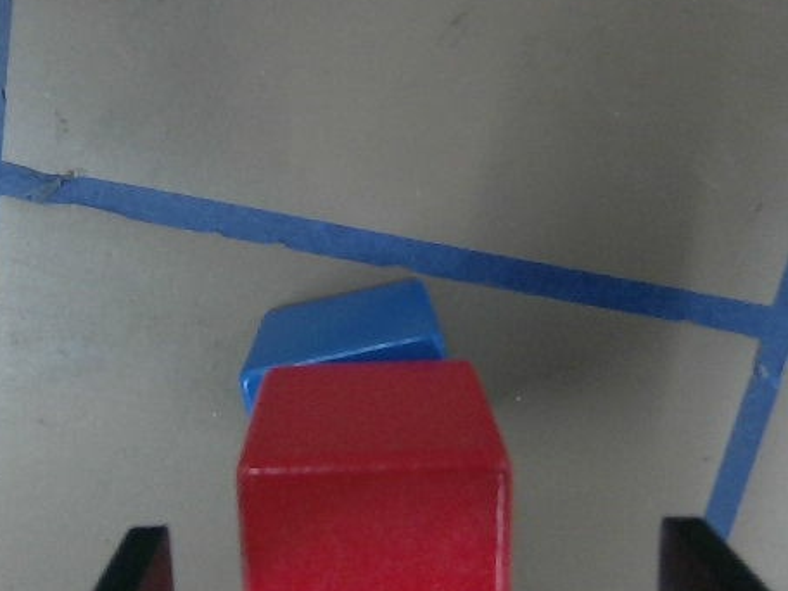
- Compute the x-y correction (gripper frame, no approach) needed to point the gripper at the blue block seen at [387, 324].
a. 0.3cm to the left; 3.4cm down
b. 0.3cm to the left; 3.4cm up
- b
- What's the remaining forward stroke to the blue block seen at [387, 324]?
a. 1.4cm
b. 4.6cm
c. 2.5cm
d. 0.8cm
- b
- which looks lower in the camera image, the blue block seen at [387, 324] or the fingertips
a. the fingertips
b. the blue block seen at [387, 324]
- a
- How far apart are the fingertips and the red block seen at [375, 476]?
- 2.6cm
